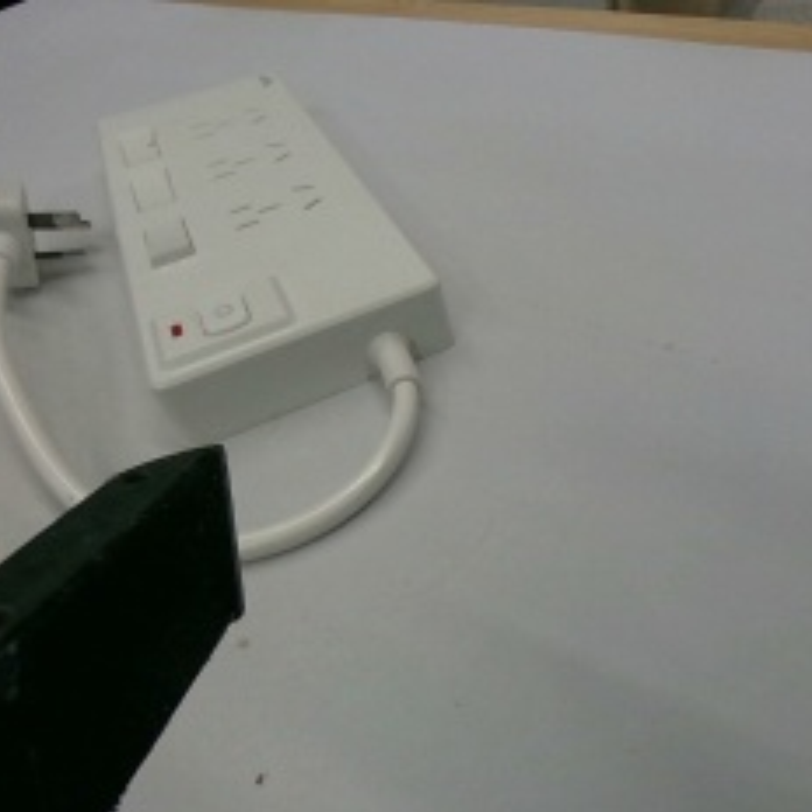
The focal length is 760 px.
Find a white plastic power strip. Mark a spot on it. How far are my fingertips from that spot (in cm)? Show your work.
Where the fingertips would meet: at (584, 464), depth ≈ 11.2 cm
White plastic power strip: at (274, 271), depth ≈ 23.4 cm
Ahead = object depth − fingertip depth = 23.4 − 11.2 = 12.2 cm
Right of the fingertips ≈ -8.6 cm
Down from the fingertips ≈ -5.2 cm
Straight-line distance = √(ahead² + right² + down²) = √(12.2² + (-8.6)² + (-5.2)²) = 15.8 cm
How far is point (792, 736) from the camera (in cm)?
14.4
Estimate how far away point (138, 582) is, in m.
0.073
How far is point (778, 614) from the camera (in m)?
0.162
